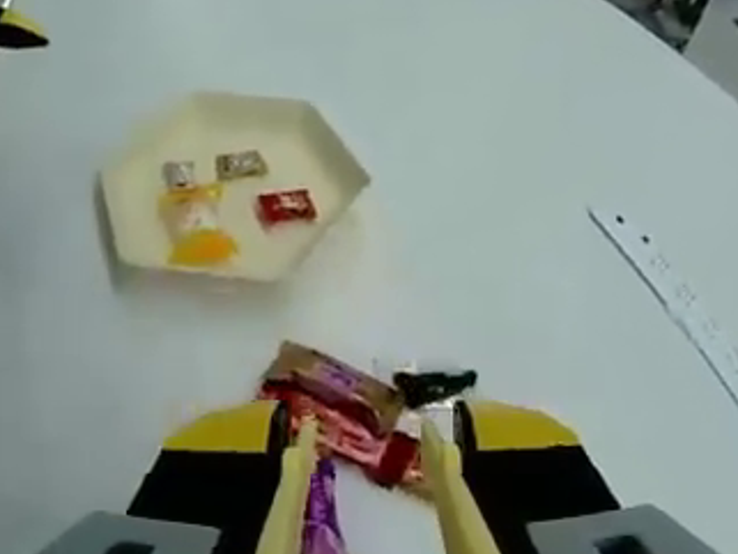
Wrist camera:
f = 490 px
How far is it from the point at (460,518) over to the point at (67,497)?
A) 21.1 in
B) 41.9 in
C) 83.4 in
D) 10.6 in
D
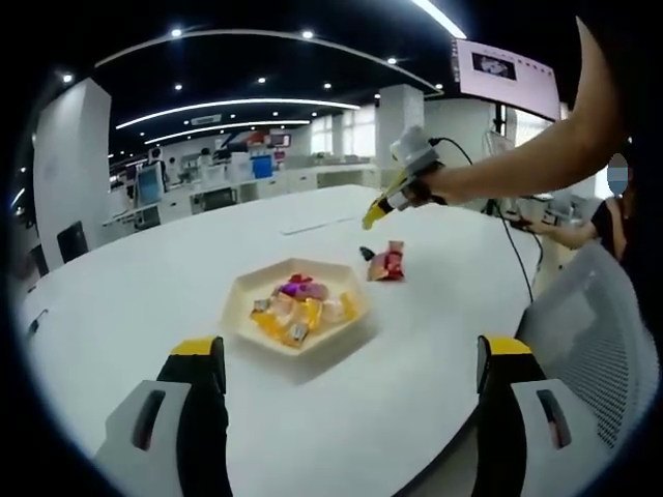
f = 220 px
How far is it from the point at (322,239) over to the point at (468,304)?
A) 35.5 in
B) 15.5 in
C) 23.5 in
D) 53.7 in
B
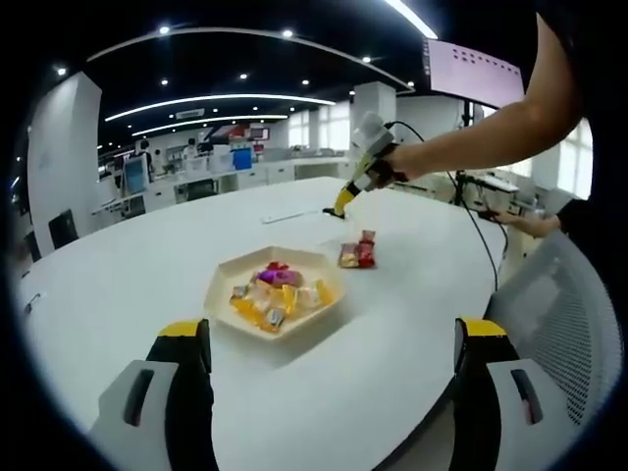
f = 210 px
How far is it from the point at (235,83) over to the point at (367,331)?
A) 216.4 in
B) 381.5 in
A
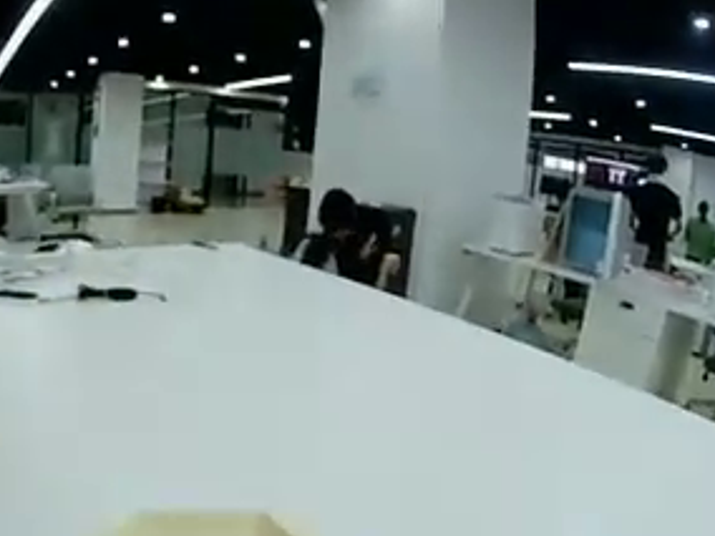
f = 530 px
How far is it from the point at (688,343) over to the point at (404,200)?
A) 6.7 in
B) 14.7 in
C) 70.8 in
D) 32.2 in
C
